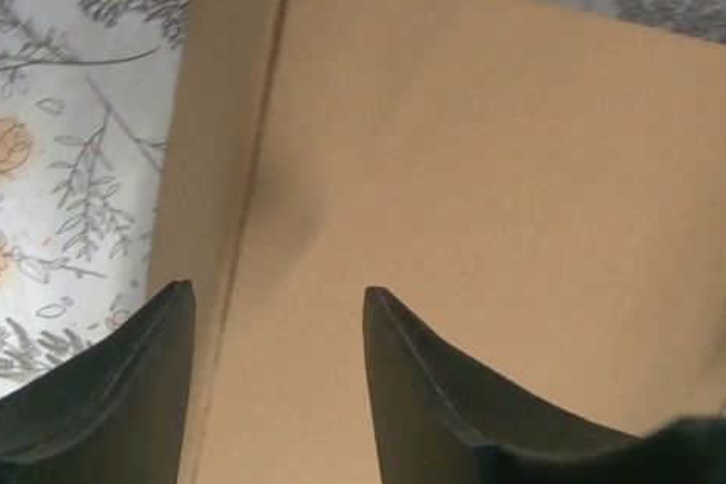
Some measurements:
how far in front of the tool tip is the box at x=490, y=151, along the approach
1.9 inches or so.
Compute the lateral displacement of the box at x=490, y=151 from the center of the fingertips.
Looks like 2.2 inches to the right.
